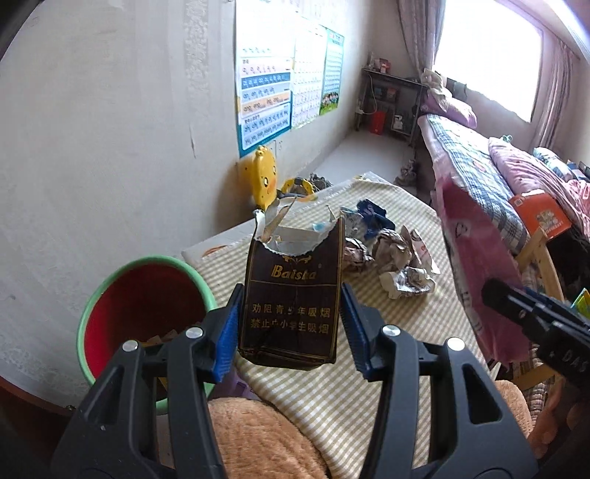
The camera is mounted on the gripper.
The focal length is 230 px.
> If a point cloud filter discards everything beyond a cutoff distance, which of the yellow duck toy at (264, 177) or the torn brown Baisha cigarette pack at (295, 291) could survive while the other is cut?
the torn brown Baisha cigarette pack
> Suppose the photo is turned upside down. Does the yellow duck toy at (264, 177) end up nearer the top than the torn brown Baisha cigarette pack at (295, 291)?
no
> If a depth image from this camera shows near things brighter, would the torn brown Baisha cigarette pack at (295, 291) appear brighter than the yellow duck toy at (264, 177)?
yes
